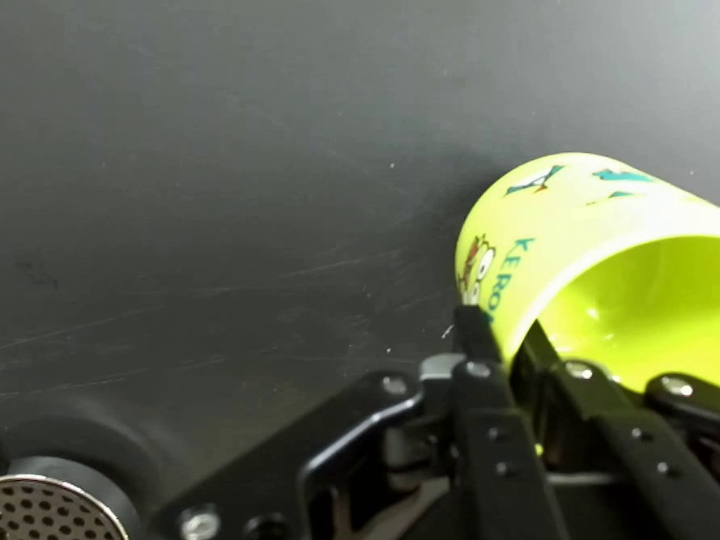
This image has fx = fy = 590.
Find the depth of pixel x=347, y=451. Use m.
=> About 0.103 meters.
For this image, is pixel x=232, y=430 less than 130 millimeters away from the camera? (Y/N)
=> N.
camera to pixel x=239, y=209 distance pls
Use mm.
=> About 271 millimeters.
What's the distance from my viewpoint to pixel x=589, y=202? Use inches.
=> About 6.5 inches.
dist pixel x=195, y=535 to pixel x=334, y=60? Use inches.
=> About 8.1 inches.
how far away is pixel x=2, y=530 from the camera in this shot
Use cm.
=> About 29.5 centimeters.
